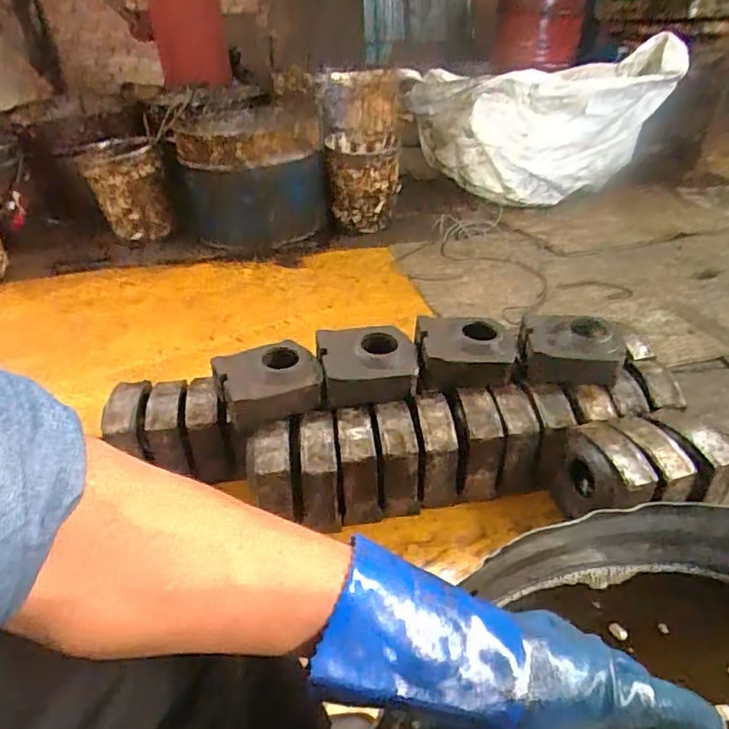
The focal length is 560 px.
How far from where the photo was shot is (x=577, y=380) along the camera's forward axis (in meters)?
1.083

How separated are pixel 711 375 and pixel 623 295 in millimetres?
437

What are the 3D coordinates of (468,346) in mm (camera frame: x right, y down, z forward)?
(206, -36, 1104)

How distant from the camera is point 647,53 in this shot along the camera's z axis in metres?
2.331

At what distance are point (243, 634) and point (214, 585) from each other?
31 mm

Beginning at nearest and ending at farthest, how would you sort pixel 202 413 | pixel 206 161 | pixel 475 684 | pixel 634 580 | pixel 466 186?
pixel 475 684, pixel 634 580, pixel 202 413, pixel 206 161, pixel 466 186

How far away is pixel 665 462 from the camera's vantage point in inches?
36.34

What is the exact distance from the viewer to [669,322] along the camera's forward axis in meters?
1.676

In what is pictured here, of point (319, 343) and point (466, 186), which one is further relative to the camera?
point (466, 186)

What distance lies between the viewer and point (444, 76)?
8.387ft

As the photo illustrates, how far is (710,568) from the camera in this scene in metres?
0.555

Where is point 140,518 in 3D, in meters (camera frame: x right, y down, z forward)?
(-0.110, 0.075, 0.272)

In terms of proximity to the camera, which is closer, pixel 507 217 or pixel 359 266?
pixel 359 266

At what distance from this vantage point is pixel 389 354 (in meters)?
1.068

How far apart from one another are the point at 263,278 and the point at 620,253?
4.431 feet

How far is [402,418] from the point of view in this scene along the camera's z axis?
1037mm

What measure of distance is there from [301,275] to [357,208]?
471mm

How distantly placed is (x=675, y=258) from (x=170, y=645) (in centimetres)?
219.1

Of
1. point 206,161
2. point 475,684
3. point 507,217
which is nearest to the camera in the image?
point 475,684

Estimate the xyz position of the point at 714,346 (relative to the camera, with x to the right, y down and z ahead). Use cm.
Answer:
(97.8, -5.1, 155.4)

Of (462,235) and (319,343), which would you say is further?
(462,235)

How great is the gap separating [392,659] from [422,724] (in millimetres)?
203

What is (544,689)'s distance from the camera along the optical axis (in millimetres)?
311
